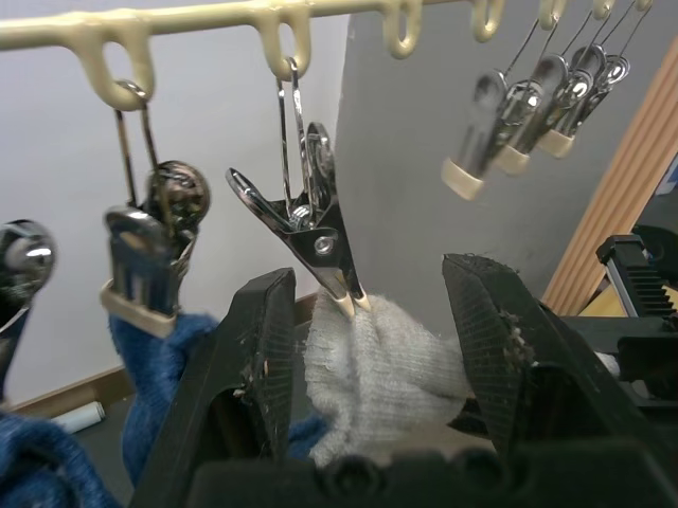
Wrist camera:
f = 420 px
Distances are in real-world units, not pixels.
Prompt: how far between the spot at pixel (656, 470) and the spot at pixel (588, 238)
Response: 396 millimeters

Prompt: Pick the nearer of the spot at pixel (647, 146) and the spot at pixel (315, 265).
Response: the spot at pixel (315, 265)

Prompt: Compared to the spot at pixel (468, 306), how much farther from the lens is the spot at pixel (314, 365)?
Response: 23 millimeters

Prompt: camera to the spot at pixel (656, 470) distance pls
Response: 53 millimeters

